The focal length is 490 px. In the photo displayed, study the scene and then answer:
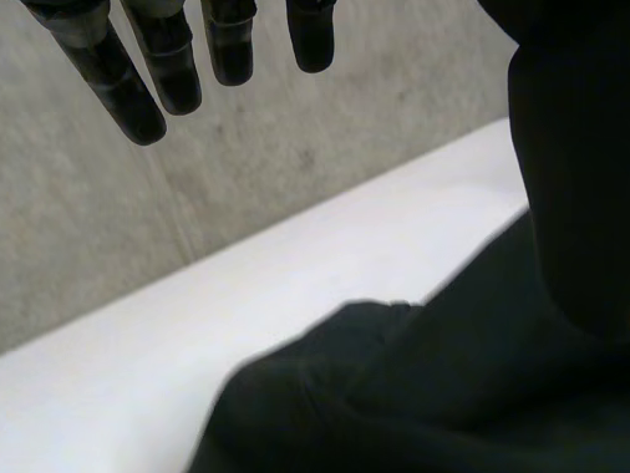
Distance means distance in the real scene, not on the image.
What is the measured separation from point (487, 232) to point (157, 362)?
33.7cm

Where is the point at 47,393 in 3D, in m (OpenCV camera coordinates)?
(-0.243, 0.144, 0.442)

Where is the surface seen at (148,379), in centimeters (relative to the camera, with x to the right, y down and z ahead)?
(-14.1, 12.1, 41.3)

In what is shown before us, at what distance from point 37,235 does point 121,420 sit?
29.3 cm

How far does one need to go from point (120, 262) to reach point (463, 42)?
661mm

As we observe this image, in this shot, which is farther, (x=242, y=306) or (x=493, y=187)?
(x=493, y=187)

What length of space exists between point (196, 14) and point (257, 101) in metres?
0.127

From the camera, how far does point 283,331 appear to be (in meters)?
0.419

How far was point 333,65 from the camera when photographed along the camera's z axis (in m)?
0.720

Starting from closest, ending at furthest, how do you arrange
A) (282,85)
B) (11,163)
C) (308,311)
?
(308,311) → (11,163) → (282,85)

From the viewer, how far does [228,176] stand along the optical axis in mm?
668

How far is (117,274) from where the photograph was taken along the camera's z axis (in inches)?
24.17

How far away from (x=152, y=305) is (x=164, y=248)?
0.099 m

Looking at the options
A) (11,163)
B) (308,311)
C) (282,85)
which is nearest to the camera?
(308,311)

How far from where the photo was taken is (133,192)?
1.998ft

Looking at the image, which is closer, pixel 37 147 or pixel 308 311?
pixel 308 311

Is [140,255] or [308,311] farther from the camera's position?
[140,255]

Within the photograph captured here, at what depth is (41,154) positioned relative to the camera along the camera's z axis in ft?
1.811

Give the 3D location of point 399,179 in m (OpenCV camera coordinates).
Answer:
(0.127, -0.085, 0.741)

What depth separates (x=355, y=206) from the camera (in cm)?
68.4

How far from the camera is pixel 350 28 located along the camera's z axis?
2.384ft

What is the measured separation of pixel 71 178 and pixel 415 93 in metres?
0.533

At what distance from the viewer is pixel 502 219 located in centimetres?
50.0
